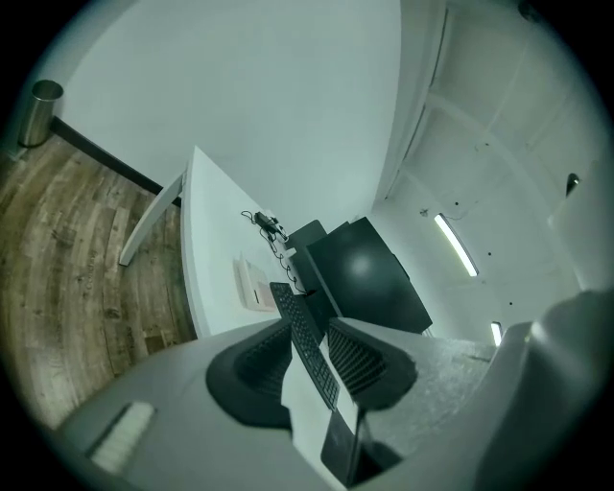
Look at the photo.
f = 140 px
What's the range from the camera to the point at (256, 285)? Give it in cm. Number only.
Answer:
31.2
Estimate how far the spot at (318, 210) lies from the spot at (421, 260) in the physical scene. Give it in cm. Number only.
Answer:
249.9
Say how far the point at (256, 285) is from the spot at (302, 268). Give it in cm. Number only.
Answer:
43.4
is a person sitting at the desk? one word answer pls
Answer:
No
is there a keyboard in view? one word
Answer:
Yes
what depth is the spot at (280, 121) at
Give it in cm. Number only.
Answer:
87.8
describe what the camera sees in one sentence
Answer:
A tilted fisheye view past two black ribbed gripper fingers shows a white desk with a keyboard, a dark monitor and some cables, with a wood-look floor, a metal bin and ceiling lights around it.
